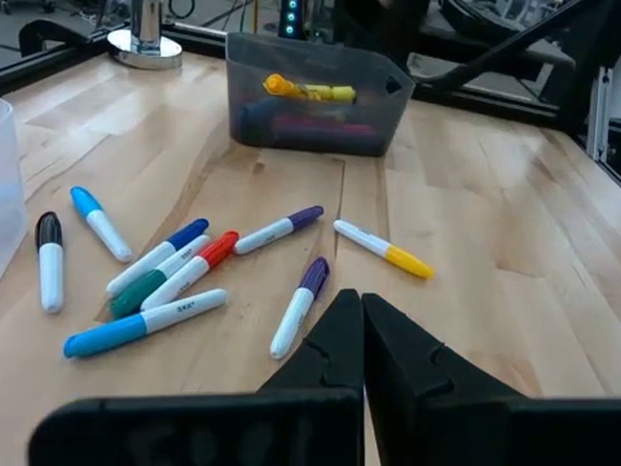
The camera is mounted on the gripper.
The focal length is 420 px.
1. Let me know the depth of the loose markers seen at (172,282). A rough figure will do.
221 millimeters
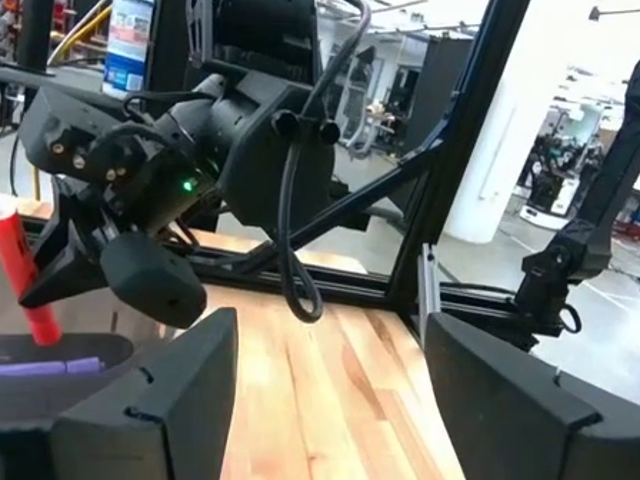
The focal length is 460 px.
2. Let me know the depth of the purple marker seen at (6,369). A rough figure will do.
289 millimeters
